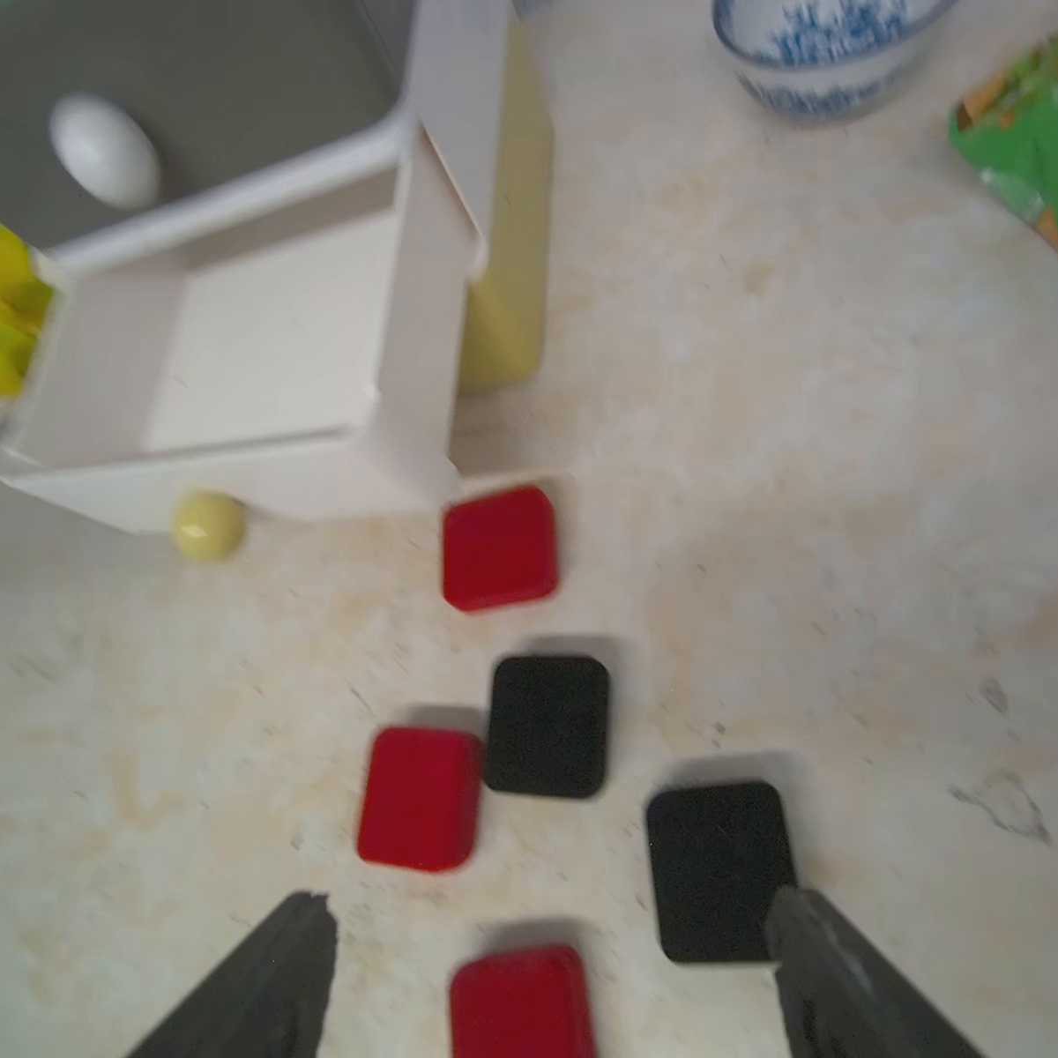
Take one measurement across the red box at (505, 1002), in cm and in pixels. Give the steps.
Actual size ≈ 5.4 cm
Edge pixels: (450, 1005), (589, 999)
Size in pixels = √((589 - 450)² + (1005 - 999)²) = 139 px
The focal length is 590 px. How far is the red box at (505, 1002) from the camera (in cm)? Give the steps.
Distance = focal length · actual size / size in pixels = 590 · 5.4 / 139 = 22.9 cm
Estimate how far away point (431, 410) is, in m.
0.231
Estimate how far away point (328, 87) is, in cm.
20.2
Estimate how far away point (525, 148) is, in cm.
32.4
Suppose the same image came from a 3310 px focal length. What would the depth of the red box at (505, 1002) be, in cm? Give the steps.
Distance = focal length · actual size / size in pixels = 3310 · 5.4 / 139 = 128.6 cm
